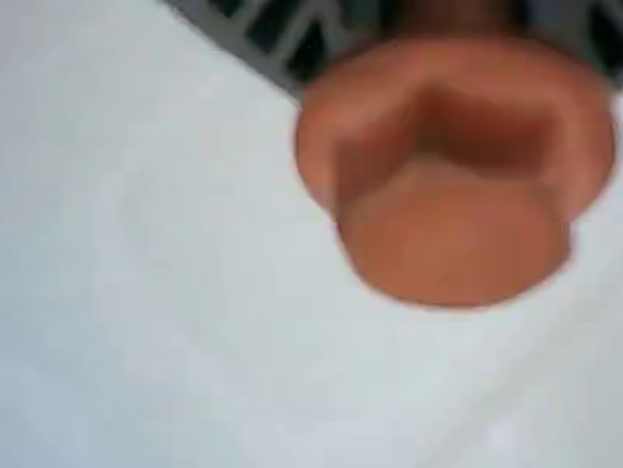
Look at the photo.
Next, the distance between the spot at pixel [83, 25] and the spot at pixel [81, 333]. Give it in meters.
I get 0.090 m.
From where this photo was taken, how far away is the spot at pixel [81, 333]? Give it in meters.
Roughly 0.213 m.
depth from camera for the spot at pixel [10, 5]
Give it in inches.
It's 7.6 in away.
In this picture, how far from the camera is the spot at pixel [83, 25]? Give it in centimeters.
Close to 19.7 cm.
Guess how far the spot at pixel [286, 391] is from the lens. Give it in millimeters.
That's 222 mm.
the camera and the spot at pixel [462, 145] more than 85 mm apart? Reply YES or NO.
NO
